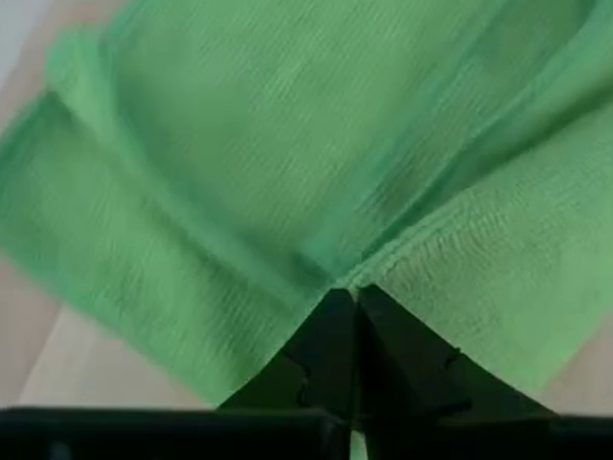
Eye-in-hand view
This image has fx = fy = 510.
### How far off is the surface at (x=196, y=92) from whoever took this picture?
The camera is 14.6 cm from the surface at (x=196, y=92).

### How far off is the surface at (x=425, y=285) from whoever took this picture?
The camera is 12.6 cm from the surface at (x=425, y=285).

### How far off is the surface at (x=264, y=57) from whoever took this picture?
The camera is 14.8 cm from the surface at (x=264, y=57).

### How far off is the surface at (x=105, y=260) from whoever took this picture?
The camera is 13.9 cm from the surface at (x=105, y=260).

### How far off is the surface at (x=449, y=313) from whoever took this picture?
The camera is 12.5 cm from the surface at (x=449, y=313).

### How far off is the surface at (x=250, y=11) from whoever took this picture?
The camera is 15.0 cm from the surface at (x=250, y=11).

